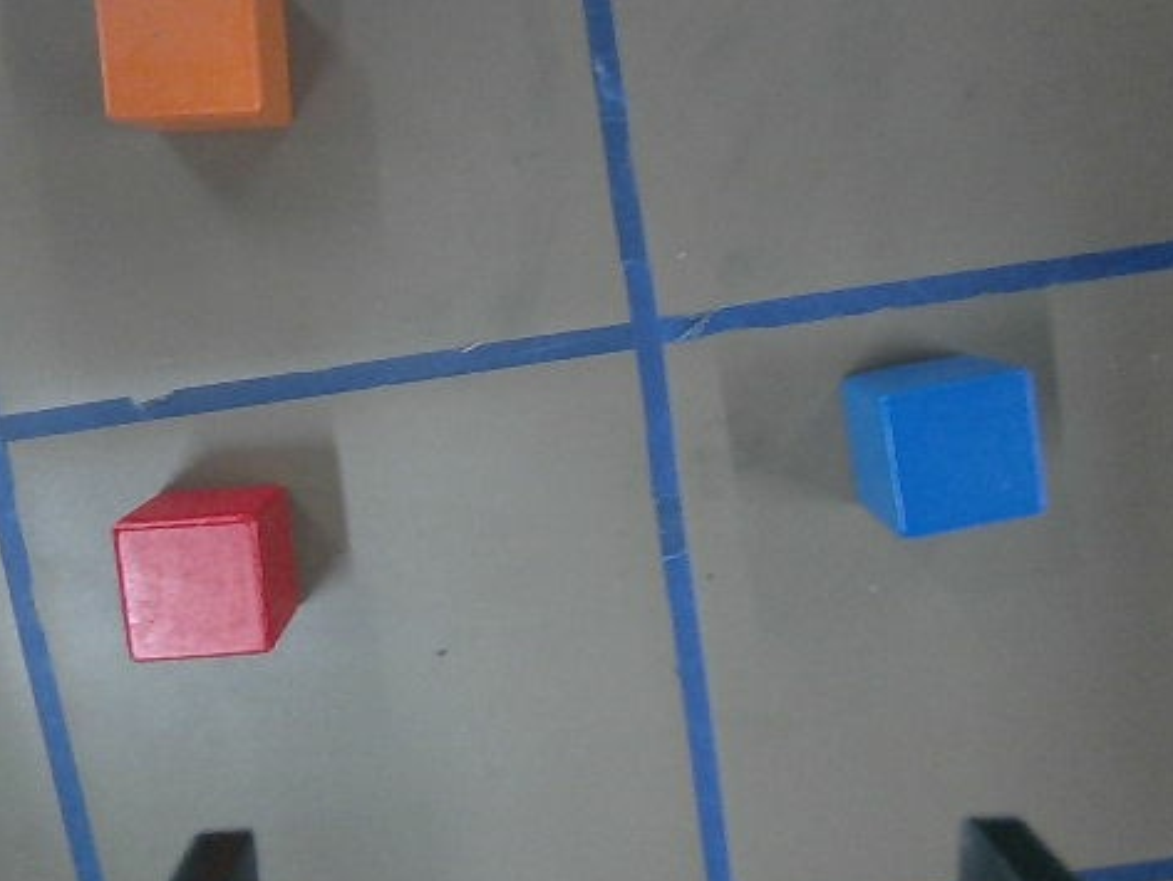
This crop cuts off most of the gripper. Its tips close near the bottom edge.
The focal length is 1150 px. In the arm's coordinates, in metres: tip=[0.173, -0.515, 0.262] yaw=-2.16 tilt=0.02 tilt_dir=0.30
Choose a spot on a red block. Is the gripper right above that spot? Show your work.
Red block: pixel (209, 589)
Where the gripper would land: (559, 516)
Error right in the image ≈ -0.117 m
Error up in the image ≈ -0.013 m
Image right, in the arm's axes = (cos(yaw), sin(yaw)) = (cos(-2.16), sin(-2.16)) = (-0.556, -0.831)
Image up, in the arm's axes = (-sin(yaw), cos(yaw)) = (0.831, -0.556)
Move = error right × image right + error up × image up = -0.117 × (-0.556, -0.831) + (-0.013) × (0.831, -0.556) = (0.054, 0.104) m
New position = tip + move = (0.173, -0.515) + (0.054, 0.104) = (0.227, -0.411) m
Distance to move = √(0.054² + 0.104²) = 0.117 m
Lined up (within 0.02 m)? 0.117 ≥ 0.02, so no
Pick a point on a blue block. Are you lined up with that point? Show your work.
Blue block: pixel (943, 433)
Where the gripper would land: (559, 516)
Error right in the image ≈ 0.123 m
Error up in the image ≈ 0.033 m
Image right, in the arm's axes = (cos(yaw), sin(yaw)) = (cos(-2.16), sin(-2.16)) = (-0.556, -0.831)
Image up, in the arm's axes = (-sin(yaw), cos(yaw)) = (0.831, -0.556)
Move = error right × image right + error up × image up = 0.123 × (-0.556, -0.831) + 0.033 × (0.831, -0.556) = (-0.041, -0.121) m
New position = tip + move = (0.173, -0.515) + (-0.041, -0.121) = (0.132, -0.636) m
Distance to move = √((-0.041)² + (-0.121)²) = 0.128 m
Lined up (within 0.02 m)? 0.128 ≥ 0.02, so no
